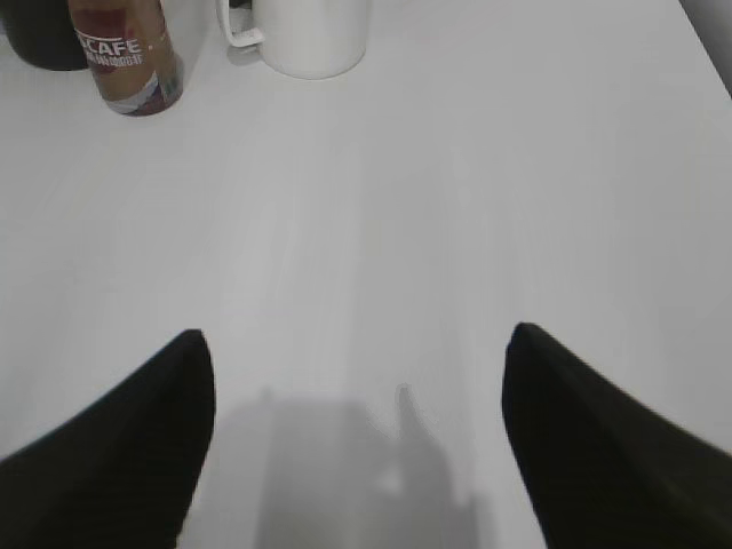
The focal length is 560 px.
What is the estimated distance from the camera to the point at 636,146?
1.275ft

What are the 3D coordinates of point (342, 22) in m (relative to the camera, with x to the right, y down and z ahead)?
(-0.018, -0.161, 0.393)

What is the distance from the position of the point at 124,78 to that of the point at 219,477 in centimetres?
24.3

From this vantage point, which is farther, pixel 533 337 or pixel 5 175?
pixel 5 175

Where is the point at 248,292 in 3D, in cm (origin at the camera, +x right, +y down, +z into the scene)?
(-6.6, 2.1, 30.8)

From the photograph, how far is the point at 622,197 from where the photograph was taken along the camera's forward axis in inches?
14.24

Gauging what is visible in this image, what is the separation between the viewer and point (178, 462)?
0.318ft

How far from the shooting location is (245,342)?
0.954ft

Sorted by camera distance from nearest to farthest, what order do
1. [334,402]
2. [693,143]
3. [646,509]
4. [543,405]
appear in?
[646,509] → [543,405] → [334,402] → [693,143]

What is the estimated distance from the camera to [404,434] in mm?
268

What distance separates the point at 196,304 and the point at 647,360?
24.1cm

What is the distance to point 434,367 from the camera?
0.945 ft

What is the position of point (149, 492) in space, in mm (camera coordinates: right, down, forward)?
(-33, 36, 86)

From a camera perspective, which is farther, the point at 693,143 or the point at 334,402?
the point at 693,143

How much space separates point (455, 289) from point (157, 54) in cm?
23.3

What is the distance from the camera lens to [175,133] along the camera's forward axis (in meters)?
0.377

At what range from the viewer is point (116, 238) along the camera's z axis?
325mm

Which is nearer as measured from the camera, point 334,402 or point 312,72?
point 334,402

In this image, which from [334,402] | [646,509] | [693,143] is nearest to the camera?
[646,509]

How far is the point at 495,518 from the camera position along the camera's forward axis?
24.9cm

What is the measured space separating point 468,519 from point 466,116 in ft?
0.864

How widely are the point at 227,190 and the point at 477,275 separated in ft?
0.530

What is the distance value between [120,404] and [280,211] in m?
0.260
